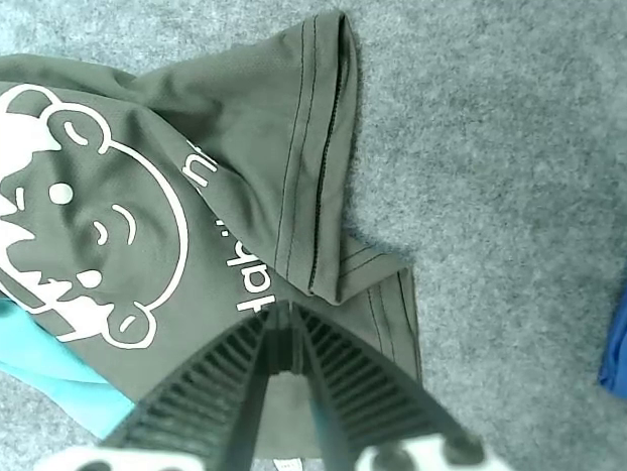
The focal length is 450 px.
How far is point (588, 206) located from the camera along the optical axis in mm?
236

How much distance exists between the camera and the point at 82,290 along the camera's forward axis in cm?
22.4

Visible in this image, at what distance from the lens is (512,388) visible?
252mm

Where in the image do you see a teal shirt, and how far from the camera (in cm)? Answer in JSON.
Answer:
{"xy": [43, 363], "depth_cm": 23.6}

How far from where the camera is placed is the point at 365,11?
23.1cm

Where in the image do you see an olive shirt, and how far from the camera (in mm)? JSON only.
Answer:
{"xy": [226, 165], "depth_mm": 227}

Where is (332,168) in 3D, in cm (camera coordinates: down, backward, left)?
(-3.4, -23.0, -0.9)

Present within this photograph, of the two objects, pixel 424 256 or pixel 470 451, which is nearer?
pixel 470 451

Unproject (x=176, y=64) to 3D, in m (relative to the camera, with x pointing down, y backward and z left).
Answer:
(-0.086, -0.230, 0.068)

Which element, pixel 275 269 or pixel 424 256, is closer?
pixel 275 269

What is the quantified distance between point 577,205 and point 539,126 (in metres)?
0.045

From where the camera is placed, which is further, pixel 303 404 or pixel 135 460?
pixel 303 404

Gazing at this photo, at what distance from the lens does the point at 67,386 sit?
25.7 centimetres

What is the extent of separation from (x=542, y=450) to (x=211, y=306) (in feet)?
0.661

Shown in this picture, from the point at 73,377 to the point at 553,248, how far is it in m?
0.264

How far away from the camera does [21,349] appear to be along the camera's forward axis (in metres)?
0.232

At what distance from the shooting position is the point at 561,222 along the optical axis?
238mm

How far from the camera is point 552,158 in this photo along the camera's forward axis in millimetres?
234

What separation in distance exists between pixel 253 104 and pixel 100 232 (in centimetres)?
9.8
